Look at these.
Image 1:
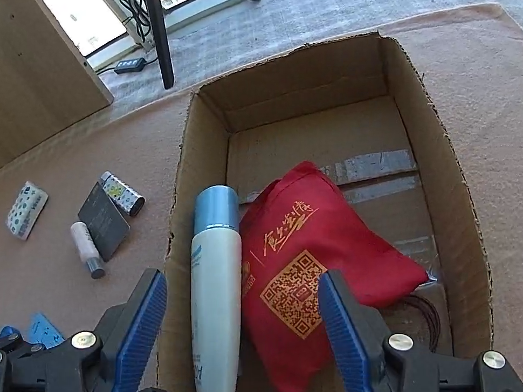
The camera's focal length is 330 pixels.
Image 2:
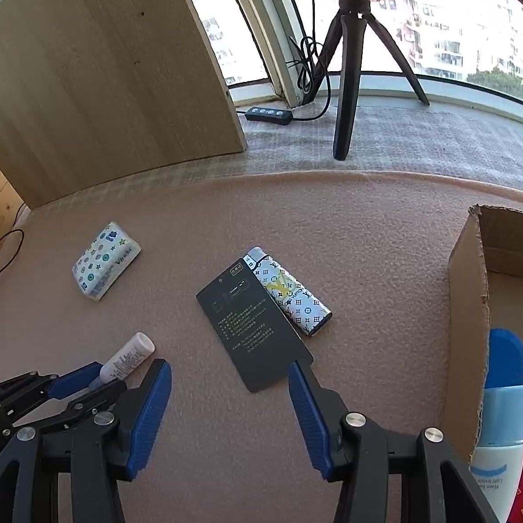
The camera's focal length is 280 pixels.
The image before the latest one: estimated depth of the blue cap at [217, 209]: 204 millimetres
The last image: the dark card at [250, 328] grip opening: 49 millimetres
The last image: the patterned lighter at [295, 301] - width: 22 millimetres
